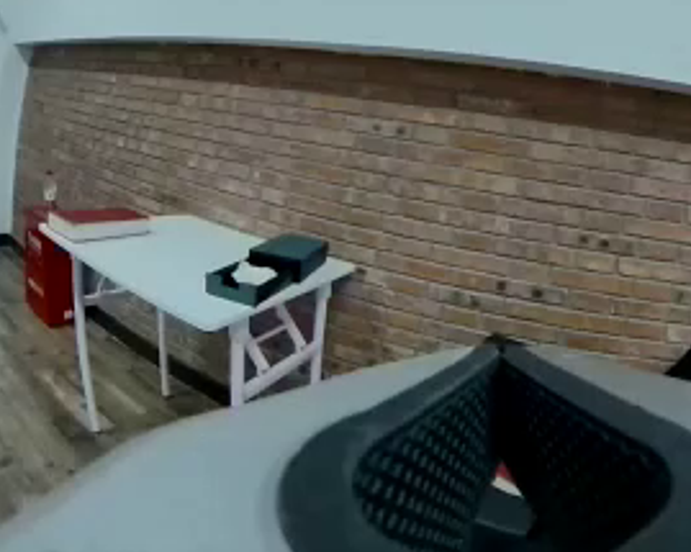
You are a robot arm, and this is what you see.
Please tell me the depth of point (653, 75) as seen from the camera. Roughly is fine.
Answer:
64 centimeters
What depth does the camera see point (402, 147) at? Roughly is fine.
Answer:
115 centimeters
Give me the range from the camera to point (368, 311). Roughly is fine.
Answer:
132 centimeters
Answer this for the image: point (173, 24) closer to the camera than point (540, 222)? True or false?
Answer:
False
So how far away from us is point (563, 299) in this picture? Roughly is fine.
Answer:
100 centimeters
